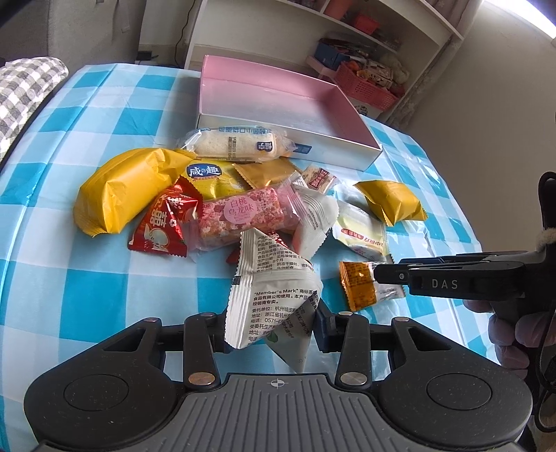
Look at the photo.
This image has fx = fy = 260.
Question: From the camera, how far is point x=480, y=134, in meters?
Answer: Roughly 0.752 m from the viewpoint.

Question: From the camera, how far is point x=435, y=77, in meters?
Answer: Roughly 0.846 m from the viewpoint.

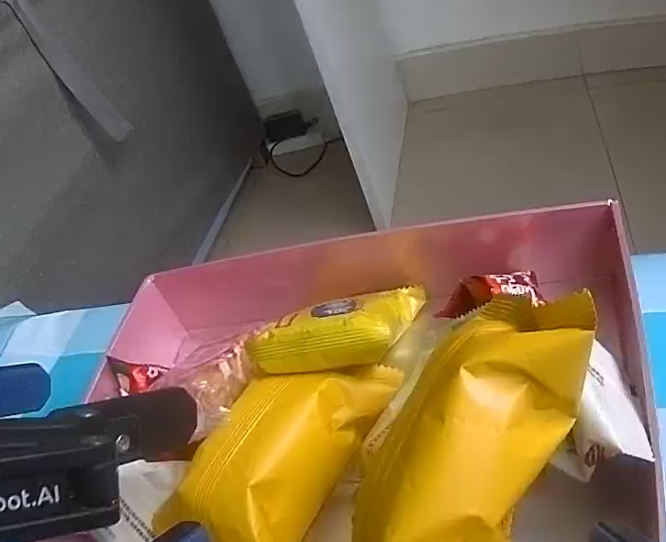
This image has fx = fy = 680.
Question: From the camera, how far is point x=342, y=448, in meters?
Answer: Roughly 0.263 m from the viewpoint.

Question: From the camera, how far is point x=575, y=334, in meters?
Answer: Roughly 0.170 m from the viewpoint.

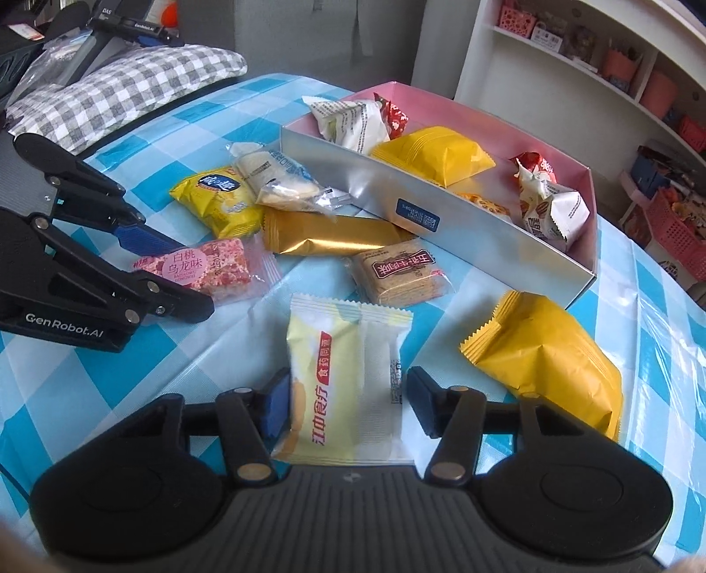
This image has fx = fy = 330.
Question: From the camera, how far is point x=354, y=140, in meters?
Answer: Roughly 0.242 m from the viewpoint.

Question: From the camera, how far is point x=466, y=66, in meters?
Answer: Roughly 0.620 m from the viewpoint.

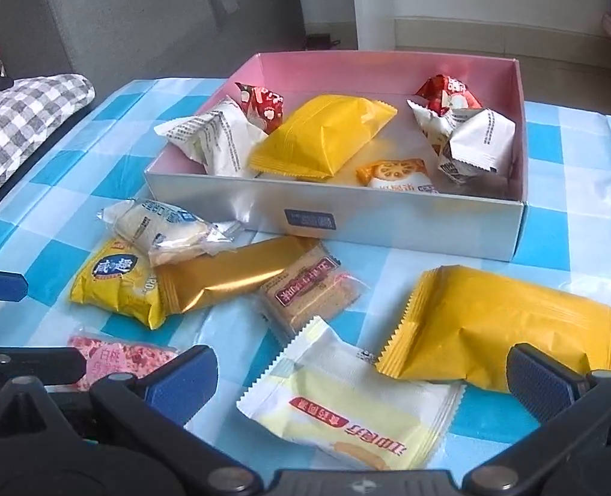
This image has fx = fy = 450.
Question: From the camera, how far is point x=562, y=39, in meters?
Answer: Roughly 1.014 m from the viewpoint.

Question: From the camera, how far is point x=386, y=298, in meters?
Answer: Roughly 0.242 m from the viewpoint.

